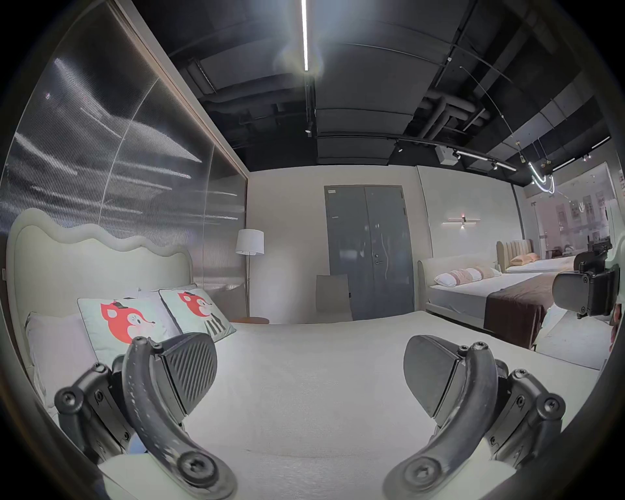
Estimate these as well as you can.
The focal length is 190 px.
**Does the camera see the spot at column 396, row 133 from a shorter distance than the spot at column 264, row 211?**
yes

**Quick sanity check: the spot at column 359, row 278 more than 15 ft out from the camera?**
no

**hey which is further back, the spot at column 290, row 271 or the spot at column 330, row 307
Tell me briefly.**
The spot at column 290, row 271 is the farther one.

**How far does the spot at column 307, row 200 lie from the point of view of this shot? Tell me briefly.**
I'd estimate 10.0 ft.

